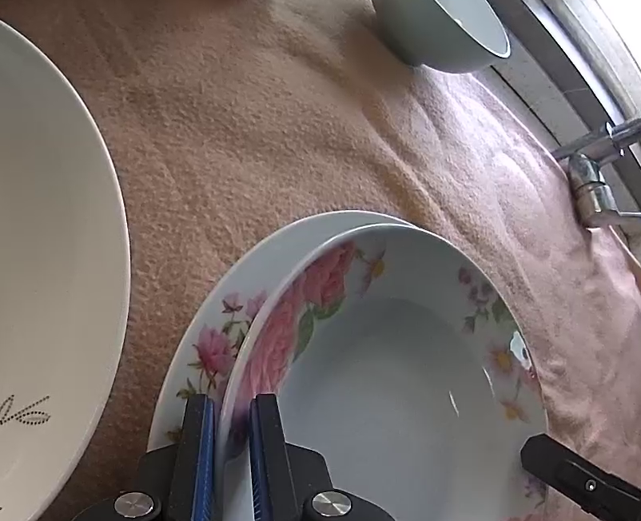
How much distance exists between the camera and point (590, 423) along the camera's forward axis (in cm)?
34.2

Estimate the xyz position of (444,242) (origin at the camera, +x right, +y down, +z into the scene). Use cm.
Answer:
(5.1, -0.7, 19.6)

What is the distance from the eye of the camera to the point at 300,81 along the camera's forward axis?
231 millimetres

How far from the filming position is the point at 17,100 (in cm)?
12.0

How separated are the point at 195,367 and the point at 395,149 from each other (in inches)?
7.05

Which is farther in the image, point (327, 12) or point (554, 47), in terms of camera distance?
point (554, 47)

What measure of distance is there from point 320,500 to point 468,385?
15.6 centimetres

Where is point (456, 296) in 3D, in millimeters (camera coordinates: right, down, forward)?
(60, 15, 210)

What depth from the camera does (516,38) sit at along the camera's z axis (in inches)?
19.76

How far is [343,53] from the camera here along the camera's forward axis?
0.874 ft

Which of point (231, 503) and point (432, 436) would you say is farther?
point (432, 436)

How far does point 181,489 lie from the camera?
8.1cm

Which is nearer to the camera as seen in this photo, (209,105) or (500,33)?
(209,105)

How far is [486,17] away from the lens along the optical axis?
1.062 ft

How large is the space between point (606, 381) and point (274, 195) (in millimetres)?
361

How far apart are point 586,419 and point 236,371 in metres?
0.34

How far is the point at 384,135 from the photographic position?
0.26m

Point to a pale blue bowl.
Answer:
(442, 6)
